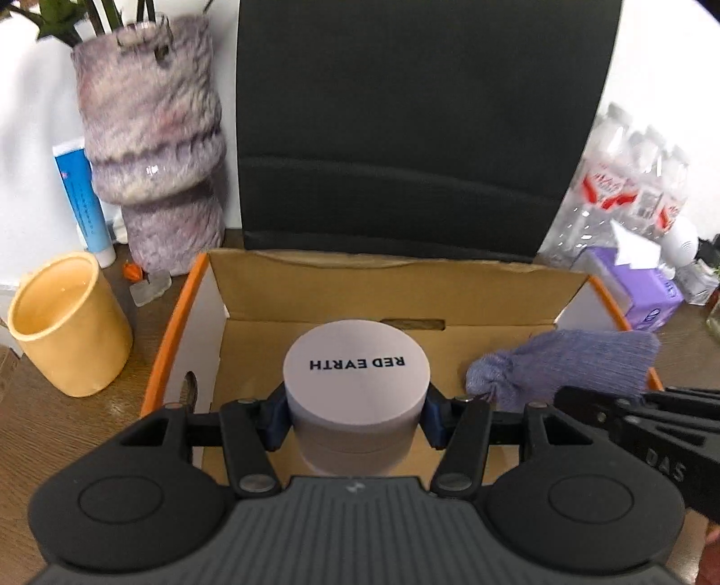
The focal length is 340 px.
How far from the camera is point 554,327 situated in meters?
0.298

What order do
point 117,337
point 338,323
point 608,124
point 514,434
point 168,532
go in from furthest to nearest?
point 608,124
point 117,337
point 338,323
point 514,434
point 168,532

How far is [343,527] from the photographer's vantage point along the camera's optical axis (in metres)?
0.048

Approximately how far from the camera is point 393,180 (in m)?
0.222

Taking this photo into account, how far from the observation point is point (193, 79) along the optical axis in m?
0.190

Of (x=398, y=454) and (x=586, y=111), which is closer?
(x=398, y=454)

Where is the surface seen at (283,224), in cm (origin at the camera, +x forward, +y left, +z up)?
(24.6, 5.5, 5.9)

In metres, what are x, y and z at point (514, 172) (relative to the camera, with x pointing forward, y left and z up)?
(0.212, -0.114, 0.095)

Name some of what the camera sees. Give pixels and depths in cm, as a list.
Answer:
- yellow mug (68,324): 16.0 cm
- blue tube (83,203): 24.5 cm
- round pale pink jar (356,374): 11.5 cm
- mottled vase (153,149): 19.8 cm
- open cardboard box (387,288): 25.2 cm

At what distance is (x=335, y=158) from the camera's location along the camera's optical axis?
211 mm

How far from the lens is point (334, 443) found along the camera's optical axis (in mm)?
106

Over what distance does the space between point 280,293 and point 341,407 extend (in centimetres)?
15.9

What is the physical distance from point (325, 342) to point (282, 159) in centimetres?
14.4

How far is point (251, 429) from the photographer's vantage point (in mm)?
83

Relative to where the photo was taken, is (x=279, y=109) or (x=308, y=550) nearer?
(x=308, y=550)

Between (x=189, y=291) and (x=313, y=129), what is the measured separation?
0.423ft

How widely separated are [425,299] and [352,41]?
195 millimetres

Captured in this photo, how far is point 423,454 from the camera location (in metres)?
0.205
